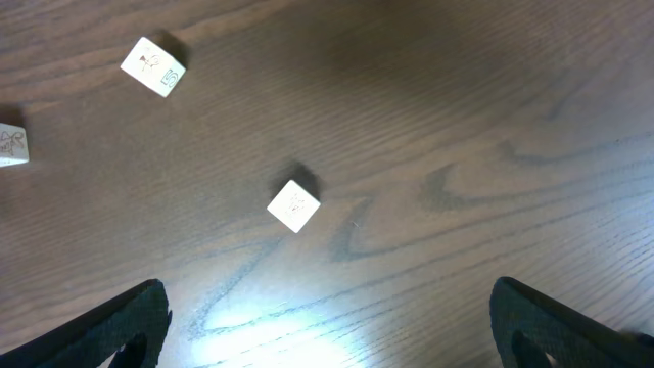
Q1. How far past the fingertips, in the pointing direction, is the numbered block at pixel (150,65)? Reply in plain English.
A1. Around 19.7 cm to go.

Q2. I want to know the distance between the gripper fingertips and the cube at pixel (293,205). Reply in plain English.
A2. About 16.4 cm from the cube at pixel (293,205).

Q3. Looking at the gripper, is the numbered block at pixel (150,65) off to its left or its right? Reply in plain English.
A3. That's left.

Q4. From the gripper's perspective, how far above or below its aim is the numbered block at pixel (150,65)? Reply in plain English.
A4. Offset is 4.7 cm up.

